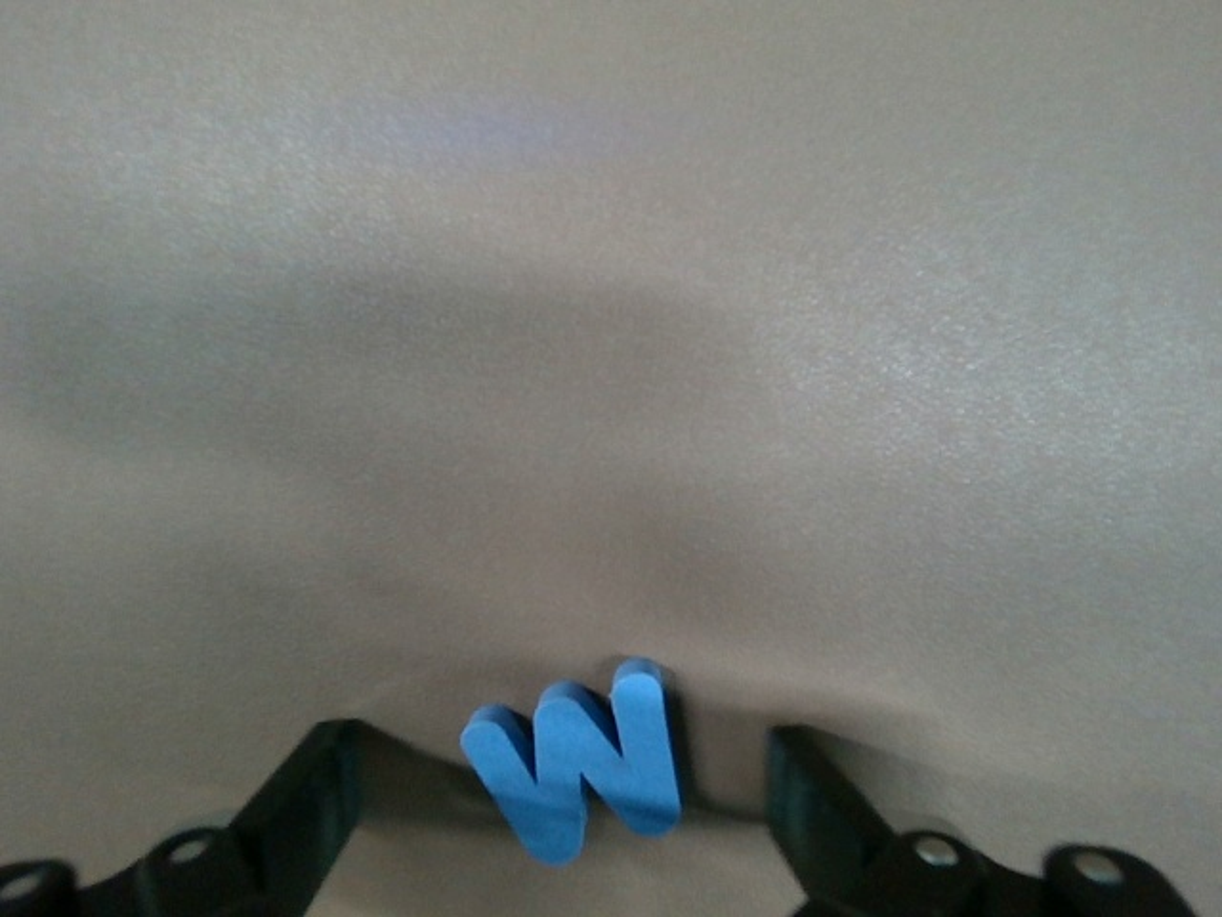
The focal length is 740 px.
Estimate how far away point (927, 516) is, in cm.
13.4
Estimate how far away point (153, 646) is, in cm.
14.7
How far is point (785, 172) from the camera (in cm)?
12.8
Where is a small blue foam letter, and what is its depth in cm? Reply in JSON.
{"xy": [617, 755], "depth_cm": 13.7}
